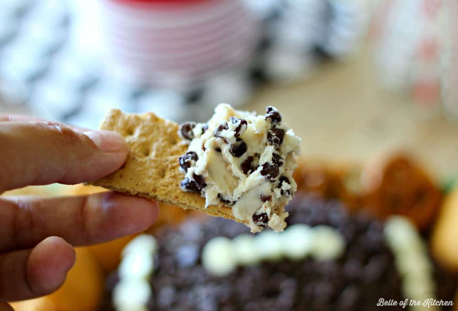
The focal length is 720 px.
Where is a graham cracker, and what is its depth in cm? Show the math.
Pixel: (154, 163)
Endpoints: (108, 113), (240, 222)
Span in pixels = sqrt((240 - 108)^2 + (222 - 113)^2) = 171 px
Real span: about 5.7 cm
Depth = focal length * real span / span in pixels = 720 * 5.7 / 171 = 24.0 cm
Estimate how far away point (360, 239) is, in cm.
32.3
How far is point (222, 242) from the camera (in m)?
0.322
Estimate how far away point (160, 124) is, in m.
0.251
